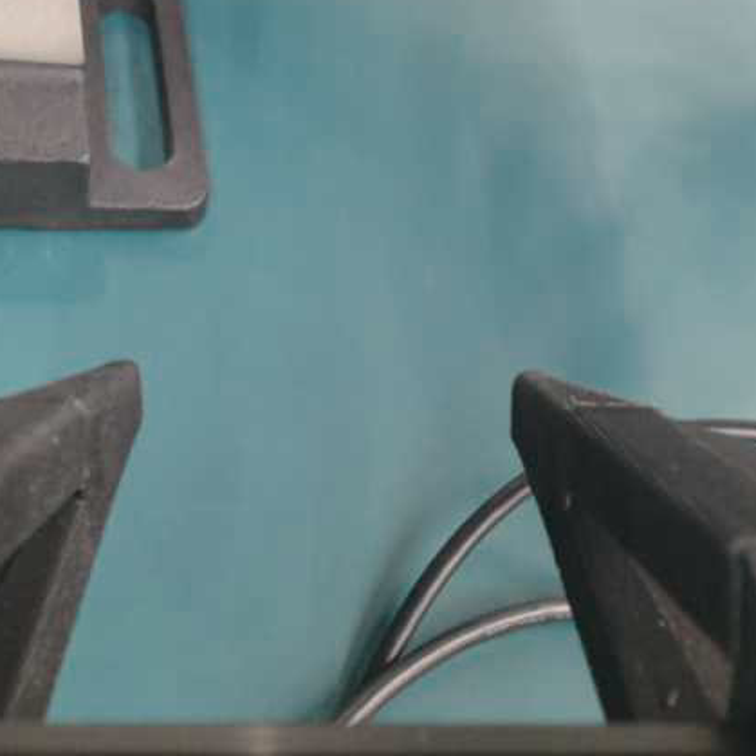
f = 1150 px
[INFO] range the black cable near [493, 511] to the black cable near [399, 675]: 1.8 inches
